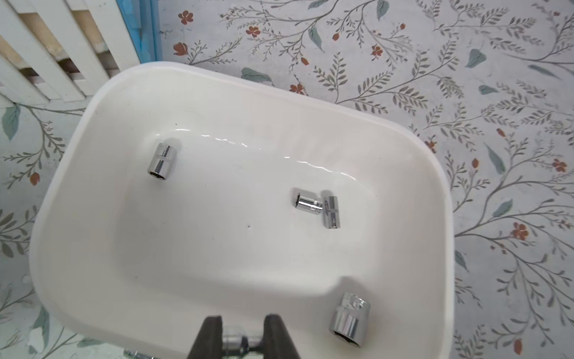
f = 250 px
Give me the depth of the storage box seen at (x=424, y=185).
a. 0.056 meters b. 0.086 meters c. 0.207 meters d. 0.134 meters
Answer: c
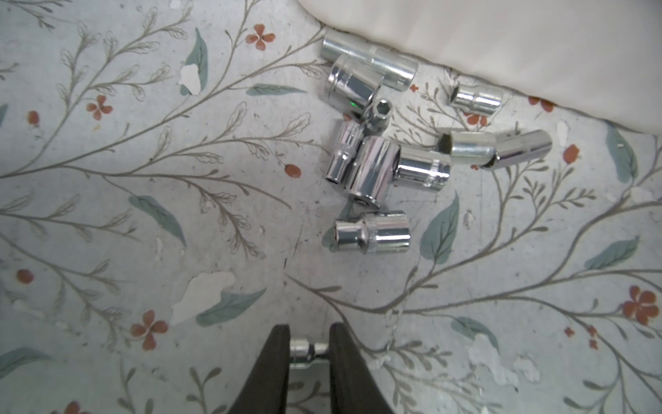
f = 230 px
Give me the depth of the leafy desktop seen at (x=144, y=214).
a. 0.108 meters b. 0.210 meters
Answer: a
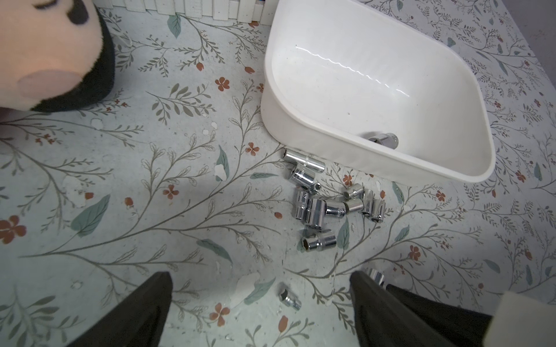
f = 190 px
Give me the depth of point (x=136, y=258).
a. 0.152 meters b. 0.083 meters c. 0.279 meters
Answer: a
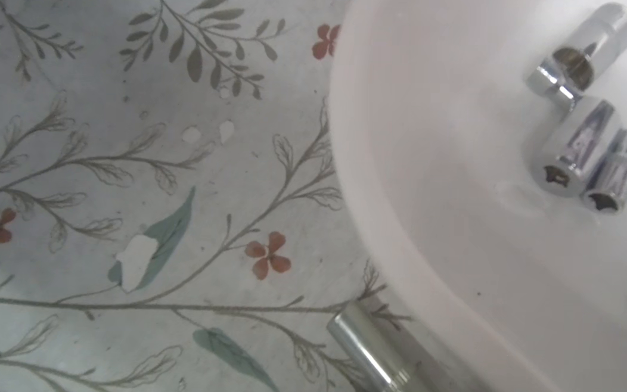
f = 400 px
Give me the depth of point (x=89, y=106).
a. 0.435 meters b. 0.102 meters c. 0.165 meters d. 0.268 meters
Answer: c
